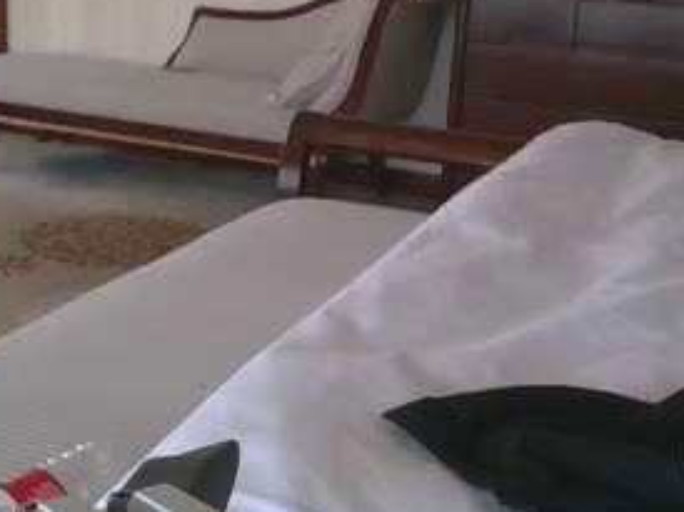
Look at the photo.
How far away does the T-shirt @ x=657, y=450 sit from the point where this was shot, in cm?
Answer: 49.2
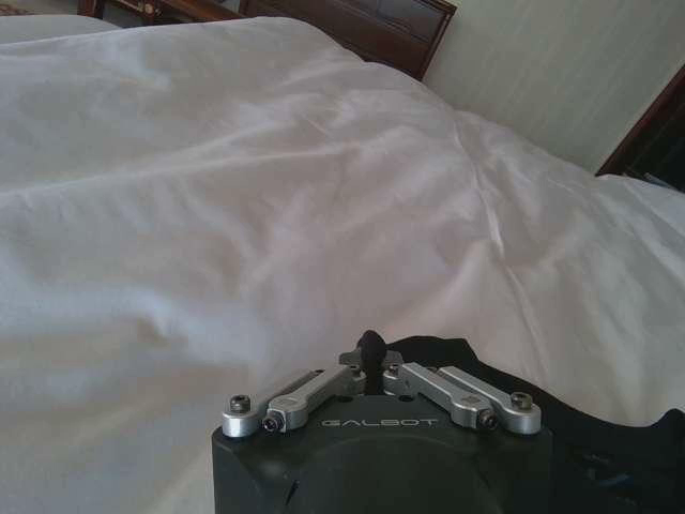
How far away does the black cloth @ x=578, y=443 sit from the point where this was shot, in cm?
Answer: 24.2
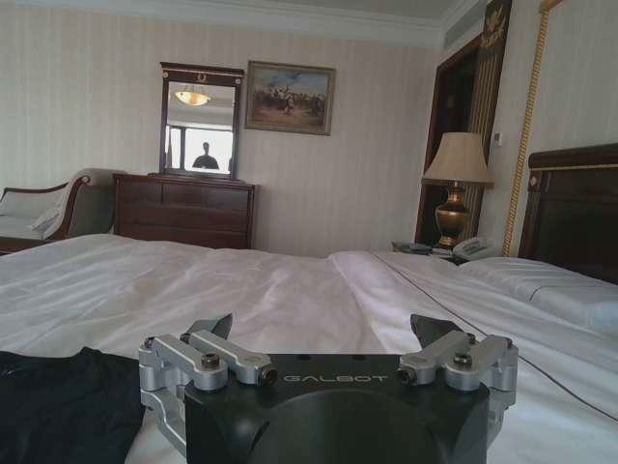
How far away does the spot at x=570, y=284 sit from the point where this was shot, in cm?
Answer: 130.1
